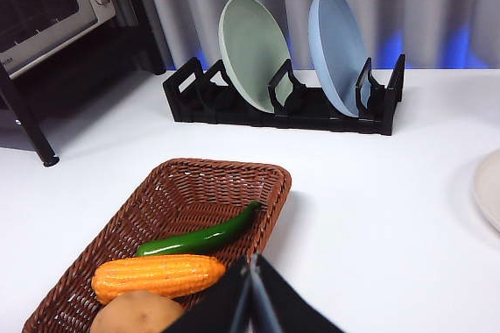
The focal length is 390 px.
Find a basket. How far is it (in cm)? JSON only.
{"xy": [174, 204], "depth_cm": 54.0}
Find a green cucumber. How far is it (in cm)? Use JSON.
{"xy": [198, 237], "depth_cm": 45.1}
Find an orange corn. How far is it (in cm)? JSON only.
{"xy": [158, 275], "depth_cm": 40.1}
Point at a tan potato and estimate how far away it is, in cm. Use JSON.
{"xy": [137, 317], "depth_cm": 34.7}
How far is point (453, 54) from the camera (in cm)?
75.0
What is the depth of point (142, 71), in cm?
101.2
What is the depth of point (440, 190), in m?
0.504
